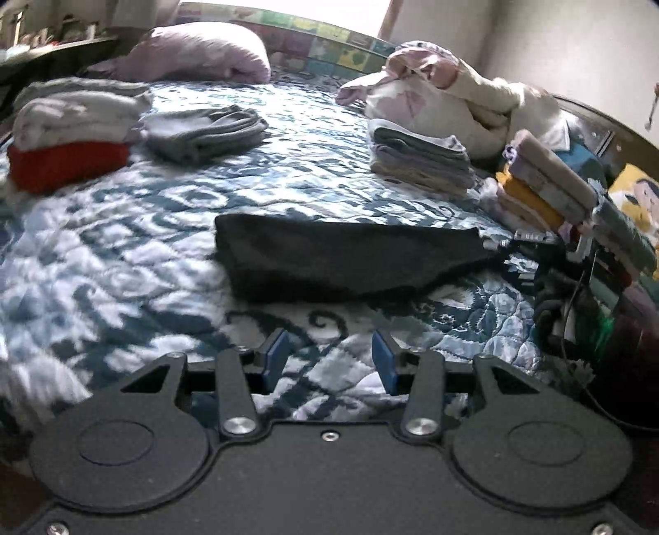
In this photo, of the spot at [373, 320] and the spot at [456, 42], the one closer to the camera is the spot at [373, 320].
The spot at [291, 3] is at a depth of 131.1 cm.
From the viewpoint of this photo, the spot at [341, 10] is 140.2 cm away.
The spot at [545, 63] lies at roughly 114.7 cm from the camera.
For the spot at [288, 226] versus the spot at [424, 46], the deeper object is the spot at [424, 46].
